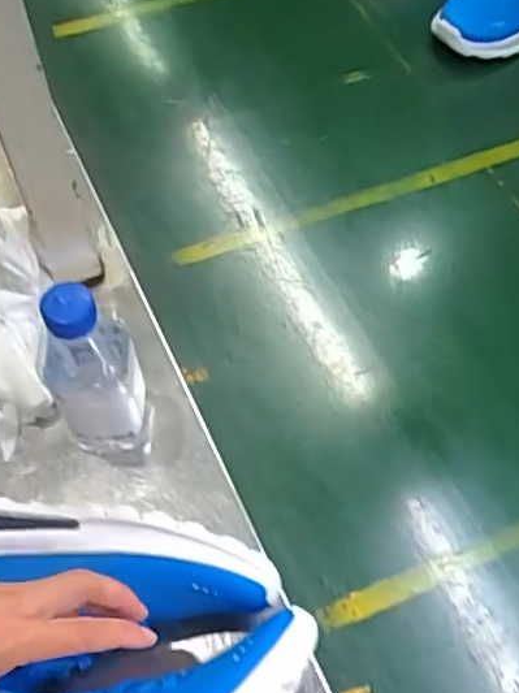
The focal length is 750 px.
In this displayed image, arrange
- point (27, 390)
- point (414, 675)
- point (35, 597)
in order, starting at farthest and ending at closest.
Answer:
point (27, 390), point (414, 675), point (35, 597)

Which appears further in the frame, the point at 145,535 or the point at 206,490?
the point at 206,490

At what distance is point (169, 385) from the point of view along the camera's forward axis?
23.05 inches

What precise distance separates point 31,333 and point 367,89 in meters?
0.442

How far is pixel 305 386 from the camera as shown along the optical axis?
0.628 metres

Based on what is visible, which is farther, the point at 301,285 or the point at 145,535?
the point at 301,285

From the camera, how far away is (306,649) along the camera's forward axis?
1.400 feet

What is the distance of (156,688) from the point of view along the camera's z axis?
0.423 m

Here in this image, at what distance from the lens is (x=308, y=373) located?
631 mm

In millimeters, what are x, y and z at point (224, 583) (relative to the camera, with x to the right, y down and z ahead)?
(-21, 143, 442)

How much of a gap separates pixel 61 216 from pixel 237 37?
50.7 cm

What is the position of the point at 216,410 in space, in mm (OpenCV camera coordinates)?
(-36, 54, 620)

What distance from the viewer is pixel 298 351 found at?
642mm

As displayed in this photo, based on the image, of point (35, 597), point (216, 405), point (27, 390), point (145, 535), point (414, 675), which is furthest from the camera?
point (216, 405)

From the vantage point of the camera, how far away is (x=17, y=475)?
554 mm

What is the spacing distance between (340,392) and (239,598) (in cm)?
22.6

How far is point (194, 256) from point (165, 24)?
0.433 metres

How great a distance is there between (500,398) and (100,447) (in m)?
1.275

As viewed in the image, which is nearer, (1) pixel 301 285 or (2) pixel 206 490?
(2) pixel 206 490

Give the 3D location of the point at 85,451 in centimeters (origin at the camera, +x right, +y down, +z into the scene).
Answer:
(-13.2, 8.1, 56.2)

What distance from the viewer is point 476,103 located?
0.814 meters

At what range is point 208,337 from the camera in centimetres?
65.3

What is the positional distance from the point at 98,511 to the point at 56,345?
0.135m
